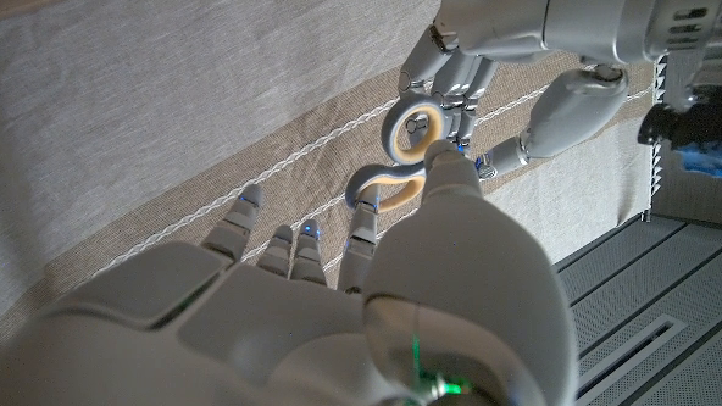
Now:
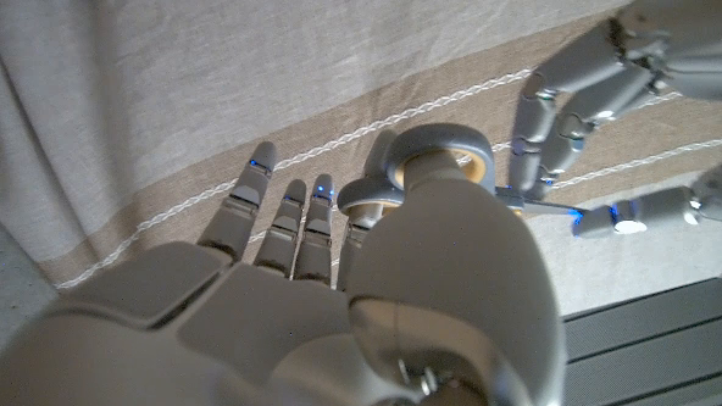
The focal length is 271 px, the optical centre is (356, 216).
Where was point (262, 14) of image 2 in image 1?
[173, 58]
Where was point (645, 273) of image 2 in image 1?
[564, 237]
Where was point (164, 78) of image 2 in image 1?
[68, 135]
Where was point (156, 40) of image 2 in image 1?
[54, 97]
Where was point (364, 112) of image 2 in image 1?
[293, 139]
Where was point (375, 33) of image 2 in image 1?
[290, 65]
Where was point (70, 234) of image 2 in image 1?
out of view
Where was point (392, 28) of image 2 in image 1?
[305, 59]
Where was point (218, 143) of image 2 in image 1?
[143, 192]
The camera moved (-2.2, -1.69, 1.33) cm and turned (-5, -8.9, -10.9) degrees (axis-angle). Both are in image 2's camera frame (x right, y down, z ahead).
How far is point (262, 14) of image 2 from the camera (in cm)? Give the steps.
Match in image 1: (173, 58)
Lens distortion: small, but non-square pixels can throw off triangulation
Estimated depth ≈ 41.1 cm
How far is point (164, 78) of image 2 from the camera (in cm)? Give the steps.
Match in image 1: (68, 135)
Lens distortion: small, but non-square pixels can throw off triangulation
Estimated depth ≈ 42.3 cm
